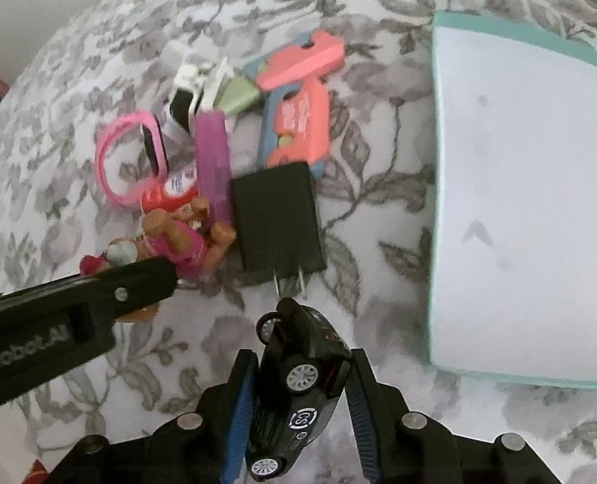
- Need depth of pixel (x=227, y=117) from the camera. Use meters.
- 0.211m
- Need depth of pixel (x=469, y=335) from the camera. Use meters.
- 0.139m
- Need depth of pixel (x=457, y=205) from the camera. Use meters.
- 0.161m
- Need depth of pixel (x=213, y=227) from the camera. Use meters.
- 0.165m
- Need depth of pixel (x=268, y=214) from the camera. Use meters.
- 0.158m
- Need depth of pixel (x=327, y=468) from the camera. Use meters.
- 0.132m
